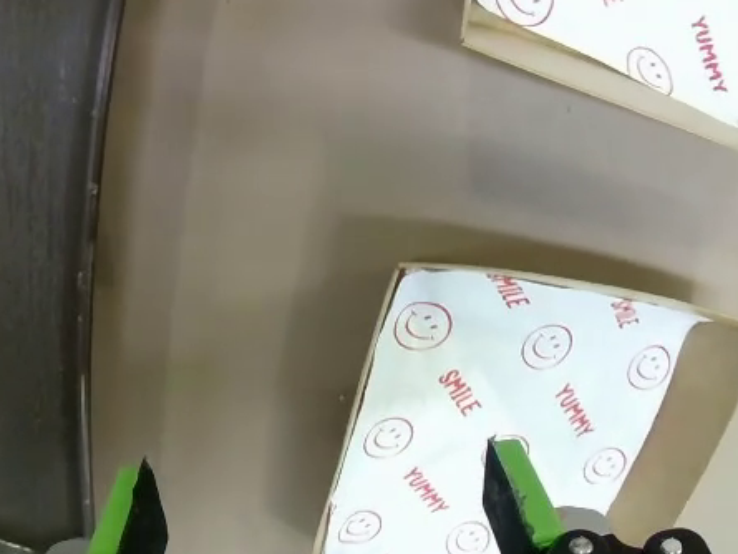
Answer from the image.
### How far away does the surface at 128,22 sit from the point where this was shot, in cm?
about 15.3 centimeters

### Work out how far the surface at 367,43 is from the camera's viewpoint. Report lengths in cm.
about 16.3 centimeters

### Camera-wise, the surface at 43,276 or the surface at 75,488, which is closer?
the surface at 43,276

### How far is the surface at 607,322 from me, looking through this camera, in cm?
about 19.0 centimeters

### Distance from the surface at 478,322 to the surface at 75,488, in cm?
about 15.8 centimeters

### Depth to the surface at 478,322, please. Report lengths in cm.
about 18.7 centimeters

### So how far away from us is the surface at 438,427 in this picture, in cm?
about 20.4 centimeters

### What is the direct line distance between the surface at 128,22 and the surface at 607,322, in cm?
about 17.6 centimeters

